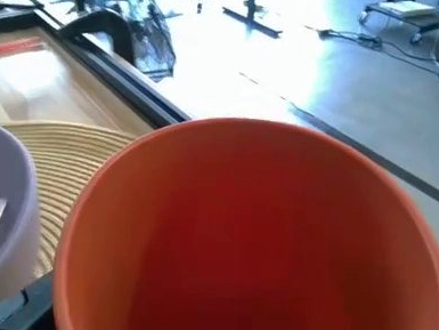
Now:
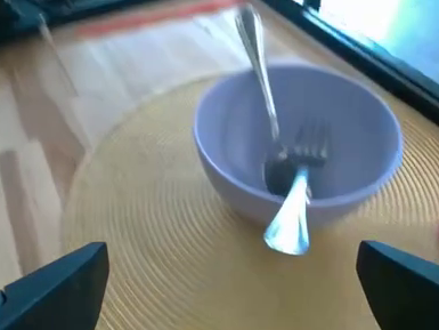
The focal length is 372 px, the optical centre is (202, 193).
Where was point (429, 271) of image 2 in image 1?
on the gripper
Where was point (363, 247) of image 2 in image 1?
on the gripper
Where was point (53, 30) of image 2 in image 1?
out of view
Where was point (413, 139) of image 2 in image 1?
hidden
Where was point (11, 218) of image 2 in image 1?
out of view
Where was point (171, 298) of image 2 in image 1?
out of view
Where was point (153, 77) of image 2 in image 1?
out of view
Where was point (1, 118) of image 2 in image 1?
out of view
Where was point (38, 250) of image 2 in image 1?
out of view
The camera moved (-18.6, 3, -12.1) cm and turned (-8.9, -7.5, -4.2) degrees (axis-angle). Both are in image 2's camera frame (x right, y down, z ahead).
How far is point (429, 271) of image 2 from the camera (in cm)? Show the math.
Same point in image 1: it moves with the camera, so can't triangulate
Estimated depth ≈ 8.3 cm
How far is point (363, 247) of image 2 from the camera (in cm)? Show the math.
Same point in image 1: it moves with the camera, so can't triangulate
Estimated depth ≈ 10.7 cm
